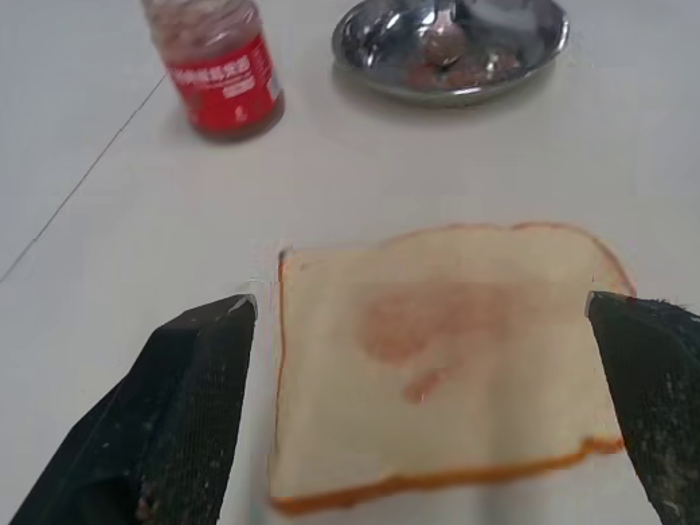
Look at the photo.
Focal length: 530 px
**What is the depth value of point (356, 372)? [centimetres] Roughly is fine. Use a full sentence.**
The camera is separated from point (356, 372) by 20 centimetres.

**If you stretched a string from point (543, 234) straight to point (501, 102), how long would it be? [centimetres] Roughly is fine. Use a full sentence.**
The segment joining point (543, 234) and point (501, 102) has a length of 11 centimetres.

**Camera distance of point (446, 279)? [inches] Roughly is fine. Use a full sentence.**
The distance between the lens and point (446, 279) is 9 inches.

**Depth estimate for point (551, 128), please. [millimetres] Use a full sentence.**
Seen from the camera, point (551, 128) lies at a depth of 288 millimetres.

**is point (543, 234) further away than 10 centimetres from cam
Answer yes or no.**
yes

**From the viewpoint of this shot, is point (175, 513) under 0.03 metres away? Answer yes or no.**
no

